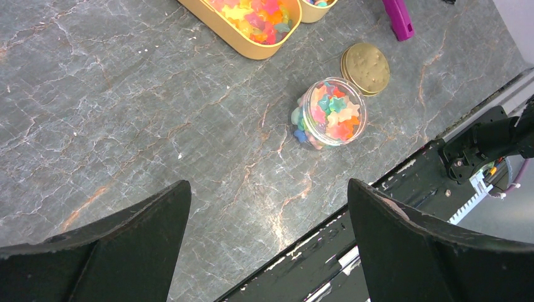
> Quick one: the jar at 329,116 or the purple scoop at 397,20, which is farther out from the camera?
the purple scoop
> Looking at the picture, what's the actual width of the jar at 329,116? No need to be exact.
approx. 10 cm
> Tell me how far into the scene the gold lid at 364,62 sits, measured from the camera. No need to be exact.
approx. 41 cm
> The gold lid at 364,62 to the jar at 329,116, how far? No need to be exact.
approx. 14 cm
